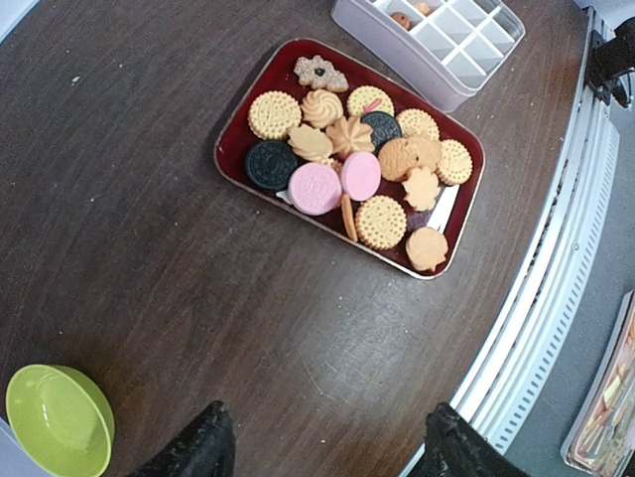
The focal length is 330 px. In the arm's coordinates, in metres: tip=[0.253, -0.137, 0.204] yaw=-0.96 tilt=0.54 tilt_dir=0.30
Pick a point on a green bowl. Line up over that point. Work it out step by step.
Green bowl: pixel (57, 417)
Going straight down, the gripper lands at: (289, 327)
Error right in the image ≈ -0.233 m
Error up in the image ≈ -0.099 m
Image right, in the arm's axes = (cos(yaw), sin(yaw)) = (cos(-0.96), sin(-0.96)) = (0.574, -0.819)
Image up, in the arm's axes = (-sin(yaw), cos(yaw)) = (0.819, 0.574)
Move = error right × image right + error up × image up = -0.233 × (0.574, -0.819) + (-0.099) × (0.819, 0.574) = (-0.215, 0.134) m
Goal = tip + move = (0.253, -0.137) + (-0.215, 0.134) = (0.038, -0.003) m
Distance to move = √((-0.215)² + 0.134²) = 0.253 m
Lined up to begin with (within 0.02 m)? 0.253 ≥ 0.02, so no
